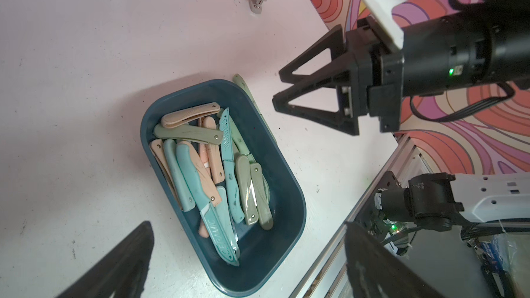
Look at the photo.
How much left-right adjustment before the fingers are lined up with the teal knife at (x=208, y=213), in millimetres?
Left: 49 millimeters.
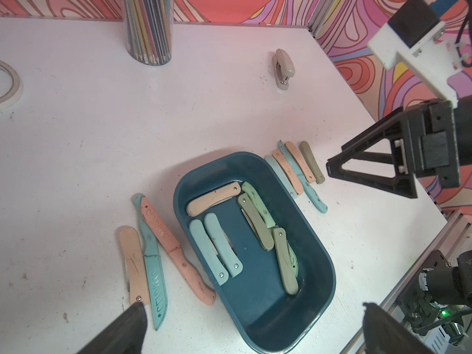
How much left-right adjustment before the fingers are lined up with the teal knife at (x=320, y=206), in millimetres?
Right: 137 millimeters.
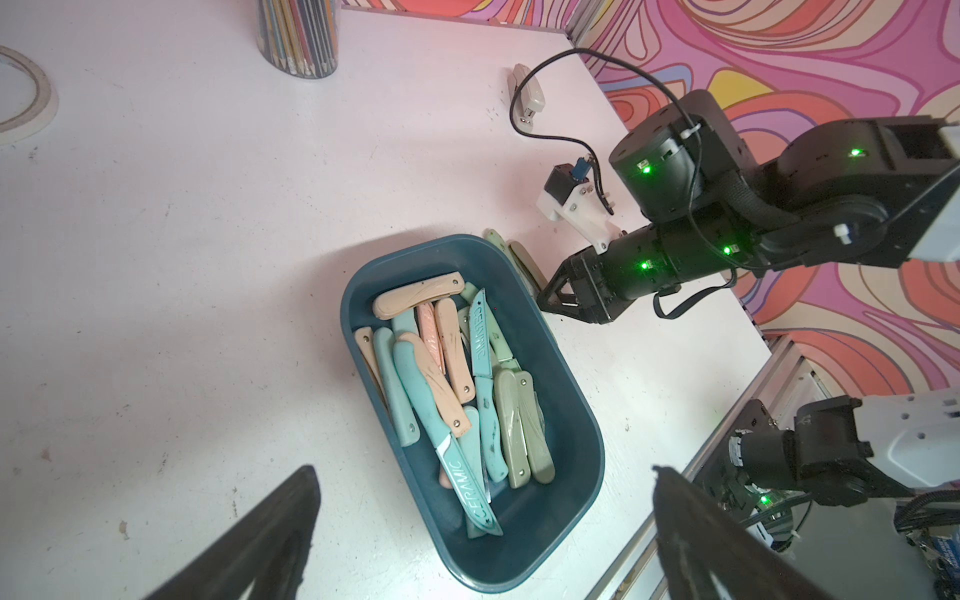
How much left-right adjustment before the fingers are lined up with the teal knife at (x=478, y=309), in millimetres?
Left: 2 millimeters.
